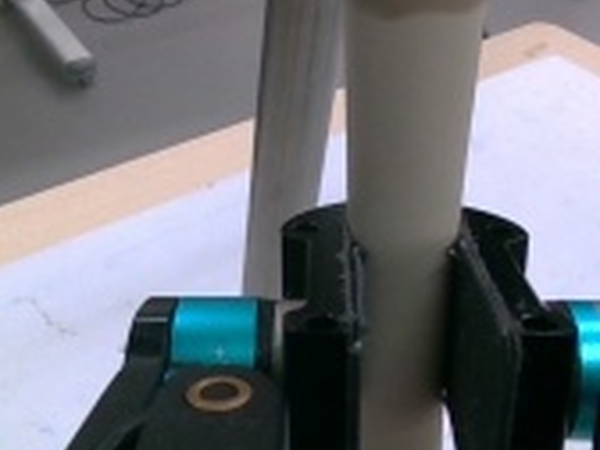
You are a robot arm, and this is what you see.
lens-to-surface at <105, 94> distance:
1.809 m
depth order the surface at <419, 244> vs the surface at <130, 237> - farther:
The surface at <130, 237>
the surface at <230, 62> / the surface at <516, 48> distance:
1.294 m
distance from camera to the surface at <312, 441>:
0.077 m
